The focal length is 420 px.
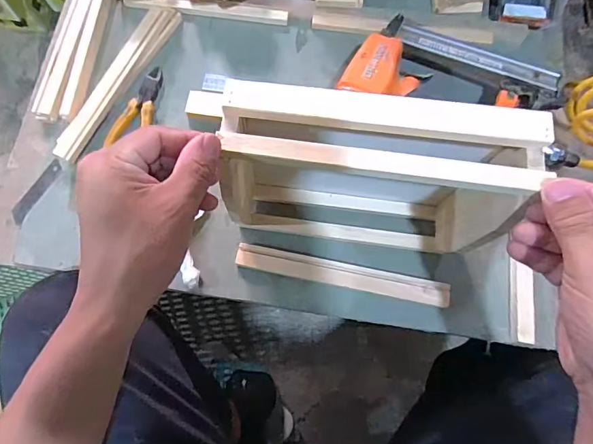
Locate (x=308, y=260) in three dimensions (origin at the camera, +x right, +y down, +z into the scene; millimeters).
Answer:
(12, 41, 468)

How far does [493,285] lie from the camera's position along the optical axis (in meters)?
0.476

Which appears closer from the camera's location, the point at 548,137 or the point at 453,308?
the point at 548,137

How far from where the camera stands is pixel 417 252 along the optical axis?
0.481 meters

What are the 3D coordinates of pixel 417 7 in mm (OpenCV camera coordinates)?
(158, -282, 555)

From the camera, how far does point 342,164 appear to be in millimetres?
303

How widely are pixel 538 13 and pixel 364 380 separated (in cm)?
70.1

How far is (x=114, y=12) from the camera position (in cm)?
54.1

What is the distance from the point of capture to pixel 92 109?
48.9cm

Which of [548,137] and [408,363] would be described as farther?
[408,363]

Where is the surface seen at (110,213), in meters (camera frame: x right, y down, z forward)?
(-0.108, -0.005, 0.240)

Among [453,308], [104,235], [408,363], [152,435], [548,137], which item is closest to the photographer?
[104,235]

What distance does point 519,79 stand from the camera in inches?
19.40

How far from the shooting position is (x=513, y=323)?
1.524 ft

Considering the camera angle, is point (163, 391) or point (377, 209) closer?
point (163, 391)

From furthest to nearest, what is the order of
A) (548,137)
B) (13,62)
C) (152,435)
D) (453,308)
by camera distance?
(13,62), (453,308), (152,435), (548,137)

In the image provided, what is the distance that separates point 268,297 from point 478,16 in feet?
1.483

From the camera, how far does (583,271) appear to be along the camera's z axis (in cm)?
25.4

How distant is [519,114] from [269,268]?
10.99 inches

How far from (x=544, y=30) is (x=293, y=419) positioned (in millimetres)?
775

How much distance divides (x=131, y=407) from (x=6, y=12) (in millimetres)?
1059

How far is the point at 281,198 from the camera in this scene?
49.4 cm

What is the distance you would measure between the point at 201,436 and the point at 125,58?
44.1 centimetres
